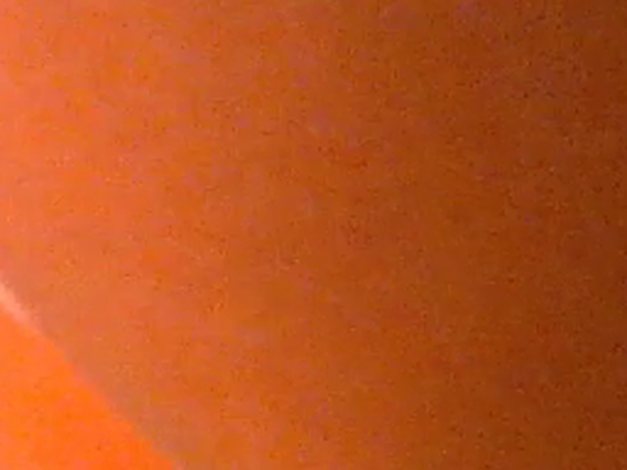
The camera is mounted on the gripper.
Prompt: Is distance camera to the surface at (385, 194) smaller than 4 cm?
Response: No

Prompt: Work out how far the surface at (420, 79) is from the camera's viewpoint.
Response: Approx. 6.3 cm

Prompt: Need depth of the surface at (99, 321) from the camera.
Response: Approx. 7.5 cm

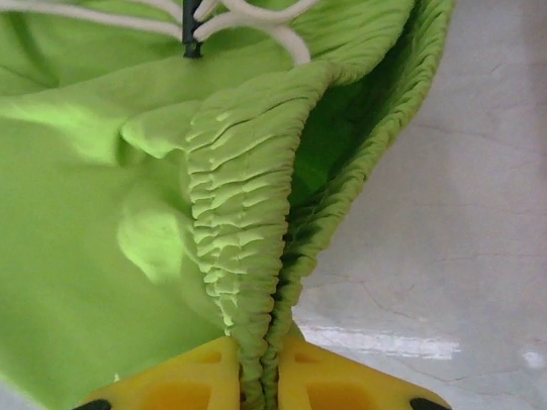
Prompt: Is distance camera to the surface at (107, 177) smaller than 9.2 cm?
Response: No

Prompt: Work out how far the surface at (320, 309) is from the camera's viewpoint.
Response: Approx. 21.1 cm

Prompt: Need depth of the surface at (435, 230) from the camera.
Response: Approx. 18.8 cm

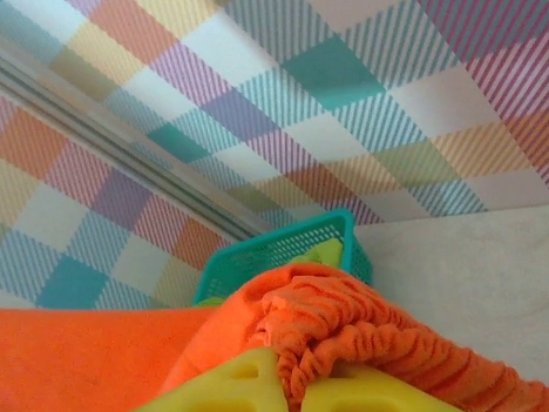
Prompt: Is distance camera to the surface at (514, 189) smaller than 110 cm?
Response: Yes

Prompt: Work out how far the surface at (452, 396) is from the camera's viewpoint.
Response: Approx. 9.1 cm

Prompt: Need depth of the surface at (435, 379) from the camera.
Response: Approx. 8.9 cm

